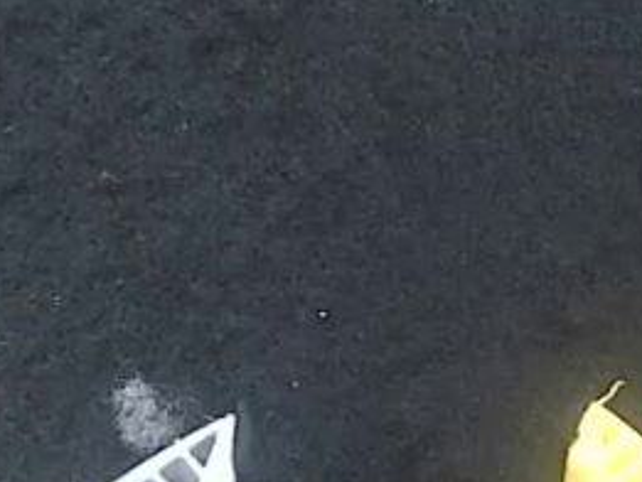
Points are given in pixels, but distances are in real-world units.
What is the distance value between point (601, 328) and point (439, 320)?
0.103 ft

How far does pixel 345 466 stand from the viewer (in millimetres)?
176

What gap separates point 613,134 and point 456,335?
0.056 m

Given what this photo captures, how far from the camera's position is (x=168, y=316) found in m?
0.177

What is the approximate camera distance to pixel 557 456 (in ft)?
0.611

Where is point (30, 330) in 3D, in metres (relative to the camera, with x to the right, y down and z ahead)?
(-0.044, 0.014, 0.171)

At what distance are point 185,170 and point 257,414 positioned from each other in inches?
1.67

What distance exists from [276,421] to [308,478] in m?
0.010

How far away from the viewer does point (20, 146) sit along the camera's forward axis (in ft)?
0.597

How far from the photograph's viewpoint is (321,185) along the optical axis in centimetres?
19.3

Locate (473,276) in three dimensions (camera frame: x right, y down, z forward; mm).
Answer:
(27, 6, 195)

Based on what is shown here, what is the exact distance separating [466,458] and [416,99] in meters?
0.066

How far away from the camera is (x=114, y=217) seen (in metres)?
0.181

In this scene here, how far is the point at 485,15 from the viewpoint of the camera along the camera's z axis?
0.216 m

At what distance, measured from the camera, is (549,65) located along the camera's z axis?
0.709 ft

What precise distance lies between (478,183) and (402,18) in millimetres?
35

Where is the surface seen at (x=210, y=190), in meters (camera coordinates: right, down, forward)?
(-0.018, -0.008, 0.187)

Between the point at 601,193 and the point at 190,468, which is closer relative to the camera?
the point at 190,468

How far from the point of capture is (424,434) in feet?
0.596
